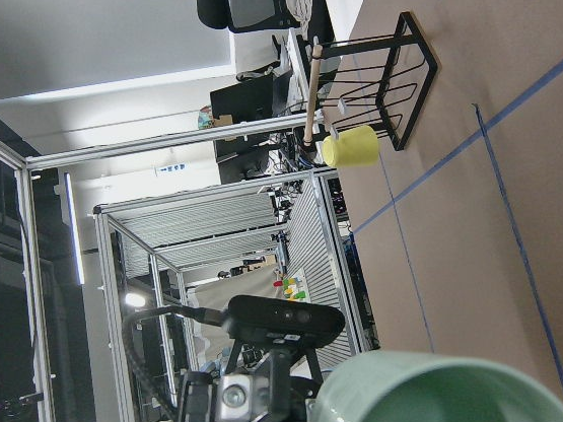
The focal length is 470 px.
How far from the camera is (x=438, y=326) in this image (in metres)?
0.908

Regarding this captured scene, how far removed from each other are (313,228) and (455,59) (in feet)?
5.317

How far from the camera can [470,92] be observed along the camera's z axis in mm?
641

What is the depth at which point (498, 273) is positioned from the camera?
2.173 feet

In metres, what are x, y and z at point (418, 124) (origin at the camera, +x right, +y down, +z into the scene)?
(0.240, -0.152, 0.822)

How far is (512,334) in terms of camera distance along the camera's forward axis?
0.657 meters

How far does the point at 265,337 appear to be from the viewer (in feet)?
1.119

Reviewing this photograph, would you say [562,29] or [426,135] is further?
[426,135]

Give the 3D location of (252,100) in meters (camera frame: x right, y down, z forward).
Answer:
(-0.146, -0.548, 2.327)

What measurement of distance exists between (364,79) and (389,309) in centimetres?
57.6

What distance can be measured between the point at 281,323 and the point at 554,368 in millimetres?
433

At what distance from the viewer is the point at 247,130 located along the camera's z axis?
1.427 m

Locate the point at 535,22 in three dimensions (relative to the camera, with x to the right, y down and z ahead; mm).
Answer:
(269, -200, 494)

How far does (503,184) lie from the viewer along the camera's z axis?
61.0 cm

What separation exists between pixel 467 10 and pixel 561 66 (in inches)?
7.37

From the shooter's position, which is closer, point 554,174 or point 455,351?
point 554,174

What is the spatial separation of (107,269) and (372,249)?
118.0 centimetres

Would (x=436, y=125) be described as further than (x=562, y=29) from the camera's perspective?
Yes

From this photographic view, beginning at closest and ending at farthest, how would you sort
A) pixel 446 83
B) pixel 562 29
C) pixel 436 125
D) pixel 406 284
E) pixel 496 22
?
pixel 562 29 → pixel 496 22 → pixel 446 83 → pixel 436 125 → pixel 406 284

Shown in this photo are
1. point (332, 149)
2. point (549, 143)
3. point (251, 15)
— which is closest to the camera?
point (549, 143)

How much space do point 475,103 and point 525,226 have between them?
0.178 m

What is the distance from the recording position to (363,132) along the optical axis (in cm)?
84.7

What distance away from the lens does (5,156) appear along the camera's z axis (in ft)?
4.179
